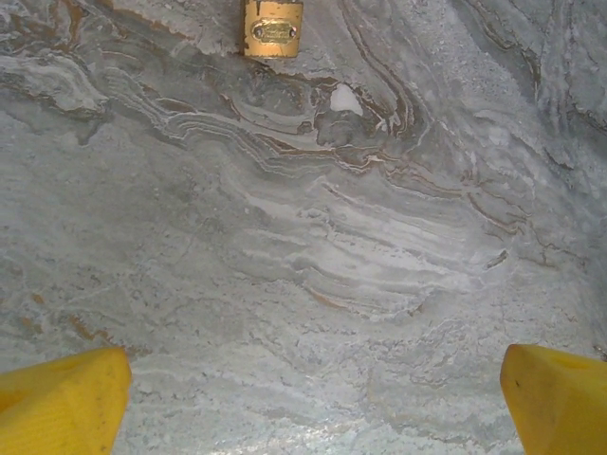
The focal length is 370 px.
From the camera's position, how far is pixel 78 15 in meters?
0.15

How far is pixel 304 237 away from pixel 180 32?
4.44 inches

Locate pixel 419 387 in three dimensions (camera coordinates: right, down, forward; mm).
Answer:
(66, 89, 207)

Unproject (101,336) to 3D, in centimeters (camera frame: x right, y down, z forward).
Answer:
(-7.7, 4.2, 14.1)

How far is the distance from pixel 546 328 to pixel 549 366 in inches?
9.30

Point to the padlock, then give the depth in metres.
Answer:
(272, 27), 0.174 metres

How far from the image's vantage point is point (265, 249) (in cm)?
17.7

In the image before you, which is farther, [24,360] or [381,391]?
[381,391]

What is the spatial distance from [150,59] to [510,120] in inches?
10.10

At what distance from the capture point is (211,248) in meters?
0.17

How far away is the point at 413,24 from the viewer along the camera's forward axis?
0.25 m

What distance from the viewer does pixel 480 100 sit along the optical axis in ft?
0.88

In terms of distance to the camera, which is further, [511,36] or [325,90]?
[511,36]

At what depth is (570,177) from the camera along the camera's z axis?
31.0 cm

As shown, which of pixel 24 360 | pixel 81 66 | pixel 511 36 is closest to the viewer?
pixel 24 360

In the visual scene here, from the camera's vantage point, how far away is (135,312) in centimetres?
14.8

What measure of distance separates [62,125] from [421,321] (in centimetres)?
20.1

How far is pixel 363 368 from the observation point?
192 mm
